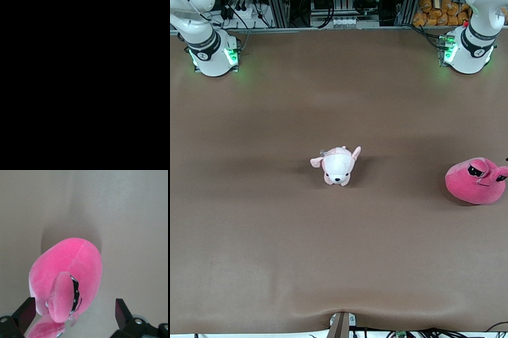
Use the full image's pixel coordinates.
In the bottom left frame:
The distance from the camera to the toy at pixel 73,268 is 8 inches.
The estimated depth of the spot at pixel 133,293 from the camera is 13 inches.
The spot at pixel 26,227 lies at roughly 13 inches from the camera.
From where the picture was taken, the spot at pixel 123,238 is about 12 inches away.
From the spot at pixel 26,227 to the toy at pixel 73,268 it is 7 inches.
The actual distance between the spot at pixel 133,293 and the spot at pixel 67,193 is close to 11 inches.
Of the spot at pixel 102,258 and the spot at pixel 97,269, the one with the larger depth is the spot at pixel 102,258.
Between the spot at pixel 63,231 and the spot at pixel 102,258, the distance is 4 inches.
